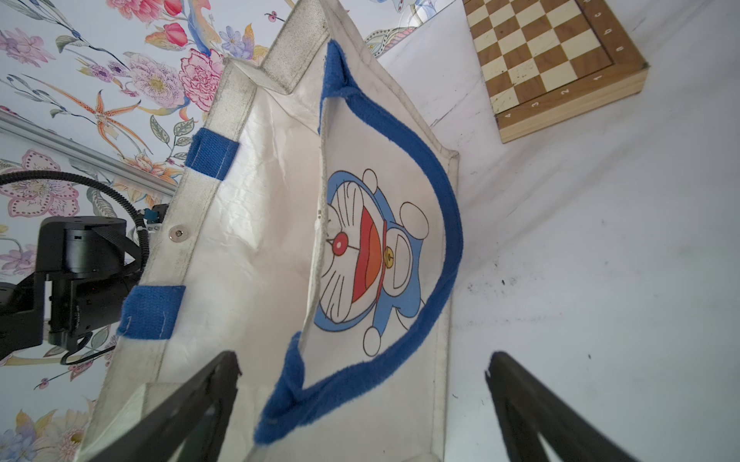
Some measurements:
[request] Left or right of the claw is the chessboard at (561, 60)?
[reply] right
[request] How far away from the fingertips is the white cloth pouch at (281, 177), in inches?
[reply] approximately 9.2 in
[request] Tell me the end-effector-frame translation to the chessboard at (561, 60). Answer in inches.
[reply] 8.2 in right / 4.3 in up / 9.9 in forward
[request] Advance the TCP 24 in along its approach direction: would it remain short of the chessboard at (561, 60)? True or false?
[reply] false
